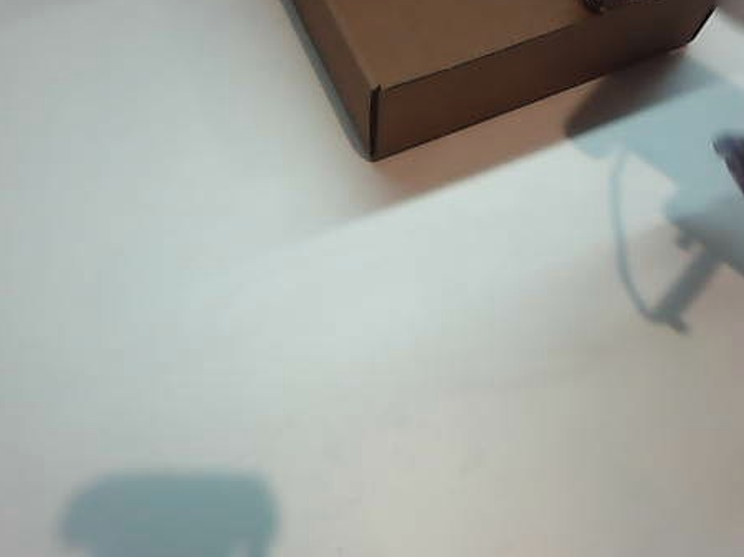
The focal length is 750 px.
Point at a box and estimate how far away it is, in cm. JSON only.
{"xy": [495, 53], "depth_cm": 36.0}
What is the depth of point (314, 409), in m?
0.362
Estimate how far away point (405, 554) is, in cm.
34.1
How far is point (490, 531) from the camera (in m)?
0.345
